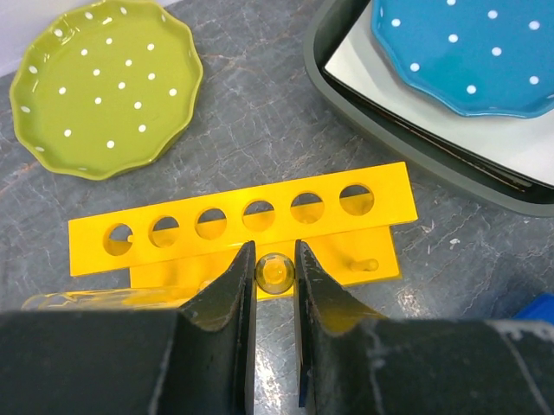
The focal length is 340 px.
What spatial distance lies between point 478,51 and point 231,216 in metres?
0.240

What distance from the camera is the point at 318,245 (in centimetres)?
28.6

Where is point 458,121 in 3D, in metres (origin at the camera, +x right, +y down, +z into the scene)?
(0.147, -0.073, 0.280)

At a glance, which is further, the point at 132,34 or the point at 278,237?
the point at 132,34

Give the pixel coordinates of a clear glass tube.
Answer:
(274, 272)

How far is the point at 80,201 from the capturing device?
0.330 metres

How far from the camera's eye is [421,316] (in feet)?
0.926

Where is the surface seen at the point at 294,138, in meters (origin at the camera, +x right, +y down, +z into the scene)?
(0.012, -0.067, 0.324)

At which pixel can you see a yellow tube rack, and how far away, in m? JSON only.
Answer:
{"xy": [235, 215], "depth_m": 0.220}

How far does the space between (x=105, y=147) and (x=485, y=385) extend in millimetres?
363

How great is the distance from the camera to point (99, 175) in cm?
31.6

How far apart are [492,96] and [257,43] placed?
22.5 cm

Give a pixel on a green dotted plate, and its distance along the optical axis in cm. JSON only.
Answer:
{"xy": [105, 86], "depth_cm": 34.4}

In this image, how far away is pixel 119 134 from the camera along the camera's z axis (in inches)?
13.02

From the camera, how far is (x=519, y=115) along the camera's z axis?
25.2 cm

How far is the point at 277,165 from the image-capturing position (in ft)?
1.051

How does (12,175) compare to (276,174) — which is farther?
(12,175)

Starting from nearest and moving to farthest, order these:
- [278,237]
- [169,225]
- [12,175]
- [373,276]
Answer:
[278,237] < [373,276] < [169,225] < [12,175]

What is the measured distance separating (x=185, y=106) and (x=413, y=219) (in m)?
0.237

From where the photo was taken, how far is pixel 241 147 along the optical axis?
328mm
